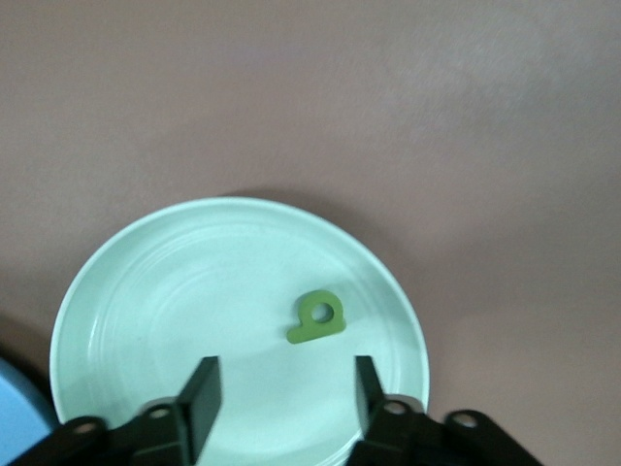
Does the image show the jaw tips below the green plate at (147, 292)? yes
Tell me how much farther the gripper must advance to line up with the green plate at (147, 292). 5.5 centimeters
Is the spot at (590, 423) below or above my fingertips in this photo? below
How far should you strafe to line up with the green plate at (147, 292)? left by 8.4 centimeters
